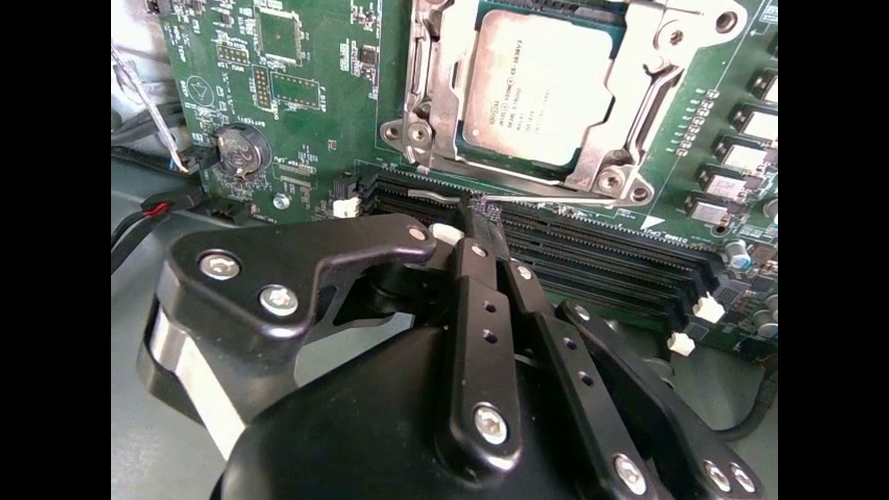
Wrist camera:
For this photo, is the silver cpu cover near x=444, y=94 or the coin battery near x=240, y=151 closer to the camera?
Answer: the silver cpu cover
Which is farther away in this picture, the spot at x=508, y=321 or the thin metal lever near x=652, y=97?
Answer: the thin metal lever near x=652, y=97
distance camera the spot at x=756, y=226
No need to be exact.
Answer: 0.14 meters
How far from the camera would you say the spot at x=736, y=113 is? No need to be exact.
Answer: 0.13 meters
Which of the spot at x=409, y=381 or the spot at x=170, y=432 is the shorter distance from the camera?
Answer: the spot at x=409, y=381
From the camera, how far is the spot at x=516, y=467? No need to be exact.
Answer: 0.07 meters
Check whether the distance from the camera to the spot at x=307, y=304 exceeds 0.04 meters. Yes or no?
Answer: yes
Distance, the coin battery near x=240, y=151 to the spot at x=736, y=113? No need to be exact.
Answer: 0.18 meters
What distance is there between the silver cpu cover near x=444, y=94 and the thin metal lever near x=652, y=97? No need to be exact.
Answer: 0.06 meters
